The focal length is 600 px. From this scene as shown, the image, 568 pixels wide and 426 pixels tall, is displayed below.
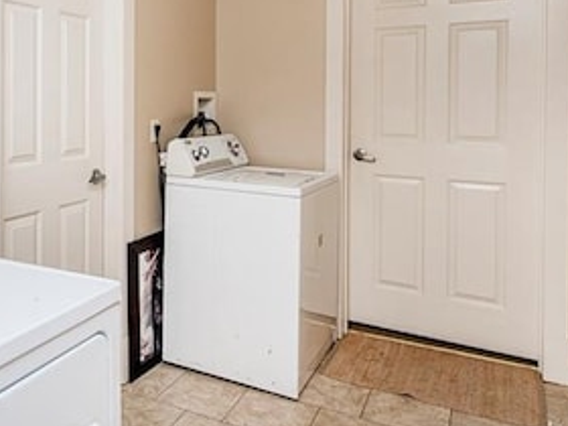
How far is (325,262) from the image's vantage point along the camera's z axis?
2865 mm

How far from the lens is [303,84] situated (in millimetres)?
3161

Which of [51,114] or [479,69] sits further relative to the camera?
[479,69]

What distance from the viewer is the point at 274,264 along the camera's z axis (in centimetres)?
255

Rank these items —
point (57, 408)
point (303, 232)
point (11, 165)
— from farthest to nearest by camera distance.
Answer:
1. point (303, 232)
2. point (11, 165)
3. point (57, 408)

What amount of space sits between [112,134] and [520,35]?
1.89 metres

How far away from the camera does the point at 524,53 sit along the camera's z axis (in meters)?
2.94

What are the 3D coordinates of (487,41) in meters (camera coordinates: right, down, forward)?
(0.92, -0.81, 2.99)

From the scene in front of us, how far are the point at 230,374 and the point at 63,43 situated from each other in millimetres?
1570

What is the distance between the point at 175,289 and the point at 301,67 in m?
1.31

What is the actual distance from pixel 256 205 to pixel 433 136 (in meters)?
1.08

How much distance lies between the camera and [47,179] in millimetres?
2074

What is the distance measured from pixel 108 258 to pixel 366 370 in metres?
1.27

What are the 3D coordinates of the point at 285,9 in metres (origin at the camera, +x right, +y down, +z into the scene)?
(0.00, -1.08, 3.13)

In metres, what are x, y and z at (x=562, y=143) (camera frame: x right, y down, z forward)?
(1.15, -0.32, 2.89)

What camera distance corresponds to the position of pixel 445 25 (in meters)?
3.04

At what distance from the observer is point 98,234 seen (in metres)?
2.42

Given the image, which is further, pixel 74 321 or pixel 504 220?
pixel 504 220

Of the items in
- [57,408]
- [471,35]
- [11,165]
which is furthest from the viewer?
[471,35]

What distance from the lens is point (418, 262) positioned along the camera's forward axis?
129 inches

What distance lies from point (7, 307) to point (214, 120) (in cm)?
233

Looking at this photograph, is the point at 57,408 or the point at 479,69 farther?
the point at 479,69

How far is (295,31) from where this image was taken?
10.3 feet
